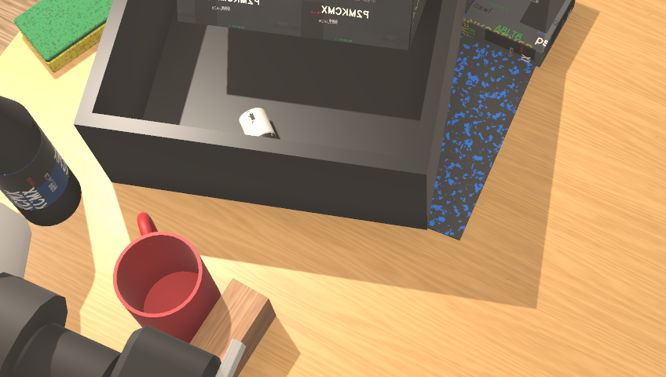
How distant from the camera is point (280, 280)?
3.169ft

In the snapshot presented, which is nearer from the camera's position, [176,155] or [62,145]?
[176,155]

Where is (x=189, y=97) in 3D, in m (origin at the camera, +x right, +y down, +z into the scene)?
(-0.139, -0.088, 1.046)

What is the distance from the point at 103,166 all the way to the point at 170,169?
0.233ft

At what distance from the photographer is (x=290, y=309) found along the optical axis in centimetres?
95.4

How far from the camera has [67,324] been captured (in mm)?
966

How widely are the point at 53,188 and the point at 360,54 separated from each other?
0.32 metres

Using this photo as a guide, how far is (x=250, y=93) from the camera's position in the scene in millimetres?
1043

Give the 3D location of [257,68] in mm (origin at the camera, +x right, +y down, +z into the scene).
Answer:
(-73, -117, 1053)

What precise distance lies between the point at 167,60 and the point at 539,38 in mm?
360

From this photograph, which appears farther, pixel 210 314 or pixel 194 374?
pixel 210 314

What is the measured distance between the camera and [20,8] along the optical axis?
210.5cm

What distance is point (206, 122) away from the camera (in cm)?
103.4

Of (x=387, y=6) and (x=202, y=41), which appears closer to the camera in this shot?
(x=387, y=6)

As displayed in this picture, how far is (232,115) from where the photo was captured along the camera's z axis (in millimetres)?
1034

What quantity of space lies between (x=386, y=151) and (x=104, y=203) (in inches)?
10.53

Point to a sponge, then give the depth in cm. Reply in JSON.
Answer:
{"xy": [64, 28], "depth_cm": 106.2}

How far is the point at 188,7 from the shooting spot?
965mm
